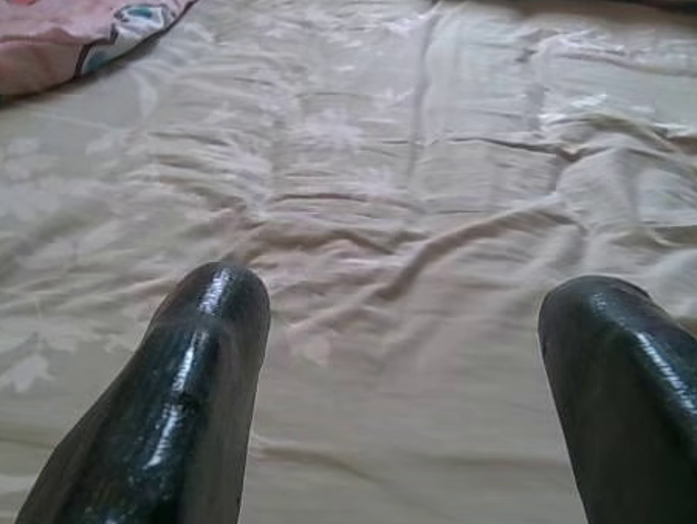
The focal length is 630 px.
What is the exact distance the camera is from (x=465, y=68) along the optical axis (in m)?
0.78

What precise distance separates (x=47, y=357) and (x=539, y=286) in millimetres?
341

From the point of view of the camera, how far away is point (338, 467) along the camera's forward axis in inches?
13.29

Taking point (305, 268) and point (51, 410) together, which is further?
point (305, 268)

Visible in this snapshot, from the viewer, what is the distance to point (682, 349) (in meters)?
0.07

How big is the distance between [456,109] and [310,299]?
13.85 inches

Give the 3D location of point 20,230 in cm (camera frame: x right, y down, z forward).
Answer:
(-24.9, -2.4, 47.3)

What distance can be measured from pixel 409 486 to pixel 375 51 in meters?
0.61

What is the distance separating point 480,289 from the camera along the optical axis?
1.503 feet

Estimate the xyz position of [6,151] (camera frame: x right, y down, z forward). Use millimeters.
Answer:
(-305, -99, 555)

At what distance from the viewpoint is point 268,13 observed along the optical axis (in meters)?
0.88

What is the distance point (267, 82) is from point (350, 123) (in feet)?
0.42

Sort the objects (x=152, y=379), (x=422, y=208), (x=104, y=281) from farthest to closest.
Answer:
(x=422, y=208)
(x=104, y=281)
(x=152, y=379)

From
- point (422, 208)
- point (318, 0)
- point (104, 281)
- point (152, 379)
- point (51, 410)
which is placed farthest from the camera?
point (318, 0)

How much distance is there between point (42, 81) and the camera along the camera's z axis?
24.97 inches

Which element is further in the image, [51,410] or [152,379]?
[51,410]

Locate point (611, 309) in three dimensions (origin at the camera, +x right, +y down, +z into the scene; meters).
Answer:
(0.036, 0.007, 0.085)

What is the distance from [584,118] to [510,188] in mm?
193

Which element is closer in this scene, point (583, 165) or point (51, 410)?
point (51, 410)

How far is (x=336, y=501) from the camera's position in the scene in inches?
12.68

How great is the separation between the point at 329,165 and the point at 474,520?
1.171 ft

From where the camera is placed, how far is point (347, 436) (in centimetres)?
35.2

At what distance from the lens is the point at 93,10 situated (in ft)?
2.56
